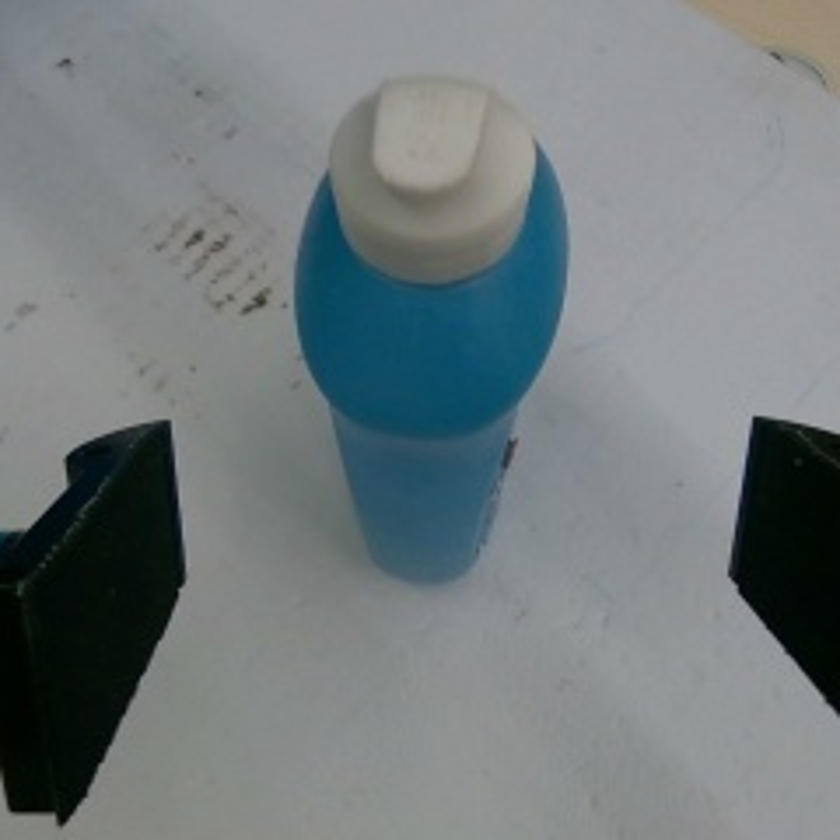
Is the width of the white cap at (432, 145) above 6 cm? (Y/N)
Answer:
N
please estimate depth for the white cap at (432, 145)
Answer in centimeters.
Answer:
It's 11.5 cm away.
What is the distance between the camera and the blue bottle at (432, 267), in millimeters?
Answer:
The camera is 123 mm from the blue bottle at (432, 267).
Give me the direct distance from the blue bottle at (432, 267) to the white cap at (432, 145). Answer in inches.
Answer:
I get 0.7 in.
